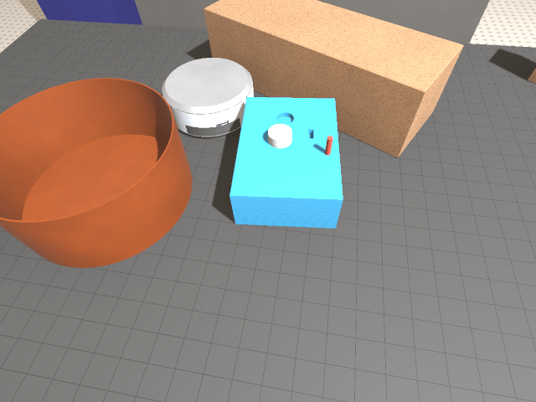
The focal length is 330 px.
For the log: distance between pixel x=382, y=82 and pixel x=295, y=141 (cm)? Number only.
7.9
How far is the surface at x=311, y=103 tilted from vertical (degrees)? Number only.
90
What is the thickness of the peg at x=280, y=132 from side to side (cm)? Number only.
1.8
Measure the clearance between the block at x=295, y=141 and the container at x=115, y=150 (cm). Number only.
4.0
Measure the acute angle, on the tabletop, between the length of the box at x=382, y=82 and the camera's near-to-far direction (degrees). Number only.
49
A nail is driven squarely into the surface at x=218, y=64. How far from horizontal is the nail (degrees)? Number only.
90
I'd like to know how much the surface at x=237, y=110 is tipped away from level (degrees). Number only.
90
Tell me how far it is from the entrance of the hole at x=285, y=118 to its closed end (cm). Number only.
0.4
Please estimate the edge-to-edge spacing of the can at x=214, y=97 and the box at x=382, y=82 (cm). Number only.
0.8
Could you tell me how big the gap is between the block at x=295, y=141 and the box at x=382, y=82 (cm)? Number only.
0.6
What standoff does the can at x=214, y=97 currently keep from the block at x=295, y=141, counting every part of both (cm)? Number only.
0.5
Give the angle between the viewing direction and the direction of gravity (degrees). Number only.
36
